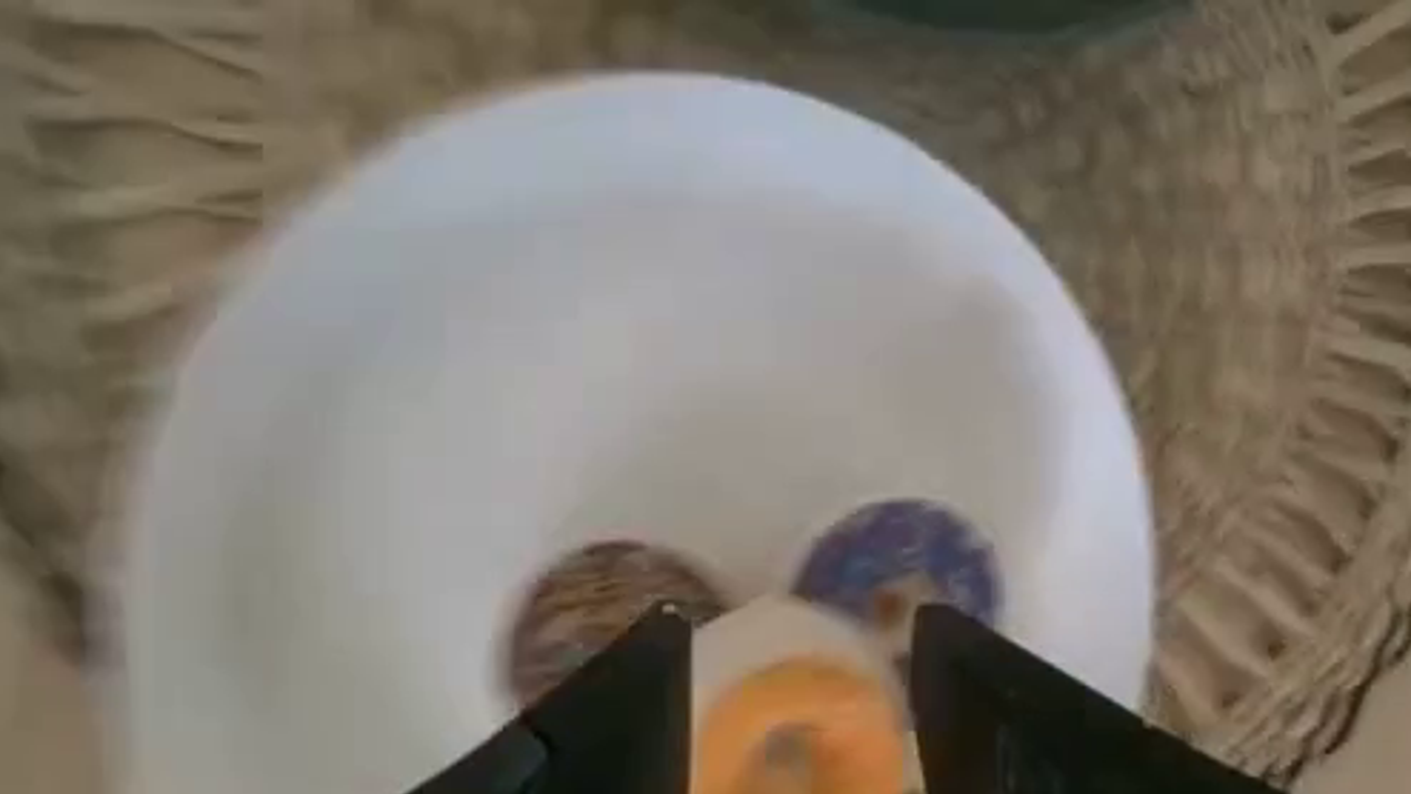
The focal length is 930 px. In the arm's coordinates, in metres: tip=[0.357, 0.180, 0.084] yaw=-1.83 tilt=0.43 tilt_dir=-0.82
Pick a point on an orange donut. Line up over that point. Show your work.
Orange donut: pixel (792, 772)
Where the gripper would land: (711, 617)
Error right in the picture ≈ 0.013 m
Error up in the picture ≈ -0.025 m
Picture right, in the arm's axes = (cos(yaw), sin(yaw)) = (cos(-1.83), sin(-1.83)) = (-0.256, -0.967)
Picture up, in the arm's axes = (-sin(yaw), cos(yaw)) = (0.967, -0.256)
Move = error right × picture right + error up × picture up = 0.013 × (-0.256, -0.967) + (-0.025) × (0.967, -0.256) = (-0.028, -0.006) m
New position = tip + move = (0.357, 0.180) + (-0.028, -0.006) = (0.329, 0.174) m
Distance to move = √((-0.028)² + (-0.006)²) = 0.029 m
Lined up before the move (within 0.02 m)? 0.029 ≥ 0.02, so no
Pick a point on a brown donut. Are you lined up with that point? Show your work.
Brown donut: pixel (584, 606)
Where the gripper would land: (711, 617)
Error right in the picture ≈ -0.018 m
Error up in the picture ≈ -0.001 m
Picture right, in the arm's axes = (cos(yaw), sin(yaw)) = (cos(-1.83), sin(-1.83)) = (-0.256, -0.967)
Picture up, in the arm's axes = (-sin(yaw), cos(yaw)) = (0.967, -0.256)
Move = error right × picture right + error up × picture up = -0.018 × (-0.256, -0.967) + (-0.001) × (0.967, -0.256) = (0.004, 0.018) m
New position = tip + move = (0.357, 0.180) + (0.004, 0.018) = (0.361, 0.198) m
Distance to move = √(0.004² + 0.018²) = 0.018 m
Lined up (within 0.02 m)? 0.018 < 0.02, so yes
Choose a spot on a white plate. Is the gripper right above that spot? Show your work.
White plate: pixel (521, 344)
Where the gripper would land: (711, 617)
Error right in the picture ≈ -0.031 m
Error up in the picture ≈ 0.051 m
Picture right, in the arm's axes = (cos(yaw), sin(yaw)) = (cos(-1.83), sin(-1.83)) = (-0.256, -0.967)
Picture up, in the arm's axes = (-sin(yaw), cos(yaw)) = (0.967, -0.256)
Move = error right × picture right + error up × picture up = -0.031 × (-0.256, -0.967) + 0.051 × (0.967, -0.256) = (0.057, 0.017) m
New position = tip + move = (0.357, 0.180) + (0.057, 0.017) = (0.414, 0.197) m
Distance to move = √(0.057² + 0.017²) = 0.059 m
Lined up (within 0.02 m)? 0.059 ≥ 0.02, so no
